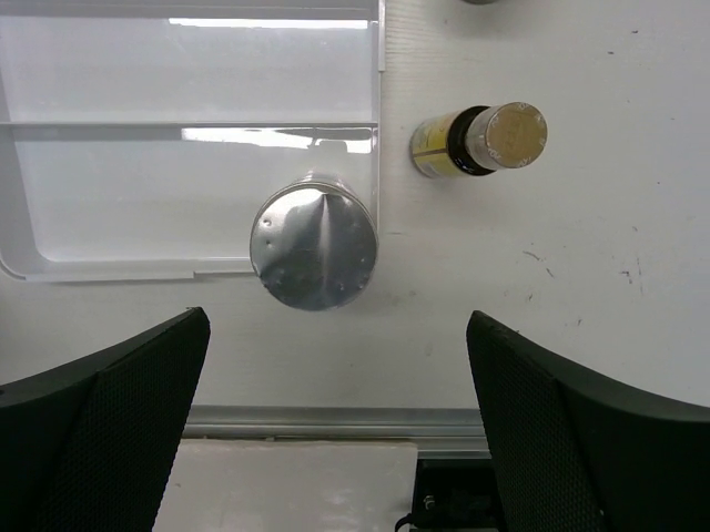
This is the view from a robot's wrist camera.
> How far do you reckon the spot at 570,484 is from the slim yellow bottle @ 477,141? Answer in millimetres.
153 millimetres
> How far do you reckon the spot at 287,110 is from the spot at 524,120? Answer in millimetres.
187 millimetres
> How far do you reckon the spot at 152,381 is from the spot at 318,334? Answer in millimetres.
259 millimetres
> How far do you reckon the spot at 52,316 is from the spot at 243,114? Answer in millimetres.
227 millimetres
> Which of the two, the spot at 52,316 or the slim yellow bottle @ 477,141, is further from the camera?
The spot at 52,316
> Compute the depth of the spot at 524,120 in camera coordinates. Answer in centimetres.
18.5 centimetres
